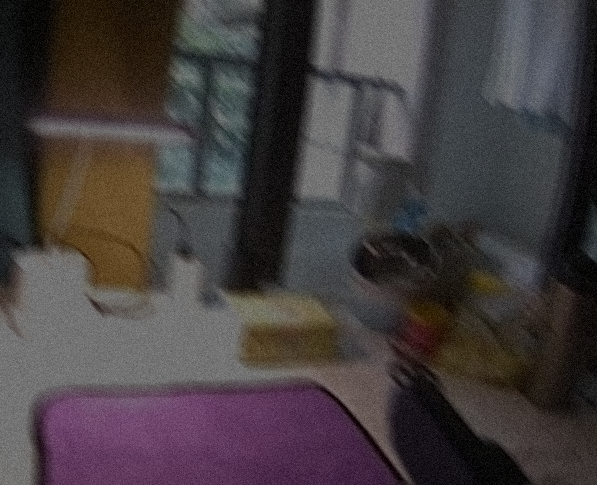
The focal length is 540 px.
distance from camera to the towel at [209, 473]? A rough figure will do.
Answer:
About 405 mm
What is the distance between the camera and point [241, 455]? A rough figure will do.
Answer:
About 438 mm
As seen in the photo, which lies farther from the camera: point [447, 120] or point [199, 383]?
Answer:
Point [447, 120]
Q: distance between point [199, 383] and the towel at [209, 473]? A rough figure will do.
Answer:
About 150 mm
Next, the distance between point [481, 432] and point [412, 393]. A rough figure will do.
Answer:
About 489 mm
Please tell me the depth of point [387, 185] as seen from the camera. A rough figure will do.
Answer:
About 2593 mm
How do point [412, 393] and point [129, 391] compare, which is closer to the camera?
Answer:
Point [412, 393]
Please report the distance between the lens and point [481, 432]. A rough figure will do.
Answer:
About 532 mm
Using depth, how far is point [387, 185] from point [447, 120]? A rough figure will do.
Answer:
About 458 mm
